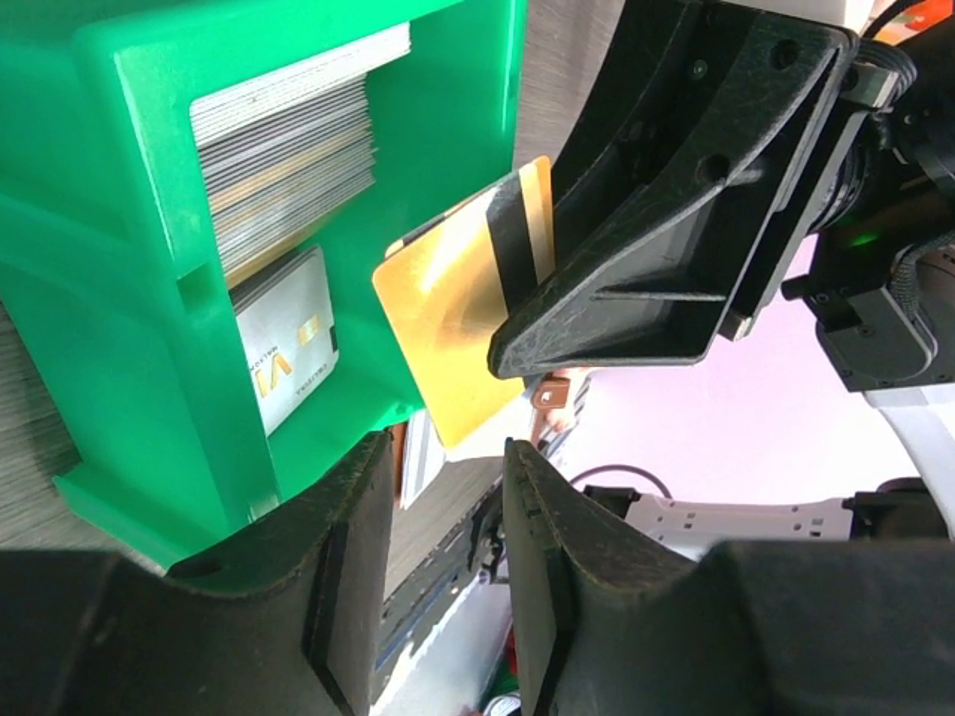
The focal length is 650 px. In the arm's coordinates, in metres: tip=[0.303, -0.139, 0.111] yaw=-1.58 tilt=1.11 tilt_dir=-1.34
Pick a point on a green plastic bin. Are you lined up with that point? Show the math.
Green plastic bin: pixel (44, 88)
Going straight down, the gripper lands at: (140, 329)
Gap right in the image ≈ -0.039 m
Gap up in the image ≈ 0.082 m
Image right, in the arm's axes = (cos(yaw), sin(yaw)) = (cos(-1.58), sin(-1.58)) = (-0.009, -1.000)
Image up, in the arm's axes = (-sin(yaw), cos(yaw)) = (1.000, -0.009)
Move = gap right · image right + gap up · image up = -0.039 · (-0.009, -1.000) + 0.082 · (1.000, -0.009) = (0.082, 0.038) m
Goal = tip + move = (0.303, -0.139) + (0.082, 0.038) = (0.385, -0.101) m
Length of the move = √(0.082² + 0.038²) = 0.090 m
Lined up (within 0.02 m)? 0.090 ≥ 0.02, so no
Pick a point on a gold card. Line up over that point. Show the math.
Gold card: pixel (466, 267)
Going straight down, the gripper lands at: (140, 329)
Gap right in the image ≈ 0.043 m
Gap up in the image ≈ 0.019 m
Image right, in the arm's axes = (cos(yaw), sin(yaw)) = (cos(-1.58), sin(-1.58)) = (-0.009, -1.000)
Image up, in the arm's axes = (-sin(yaw), cos(yaw)) = (1.000, -0.009)
Move = gap right · image right + gap up · image up = 0.043 · (-0.009, -1.000) + 0.019 · (1.000, -0.009) = (0.019, -0.043) m
Goal = tip + move = (0.303, -0.139) + (0.019, -0.043) = (0.322, -0.182) m
Length of the move = √(0.019² + (-0.043)²) = 0.047 m
Lined up before the move (within 0.02 m)? 0.047 ≥ 0.02, so no
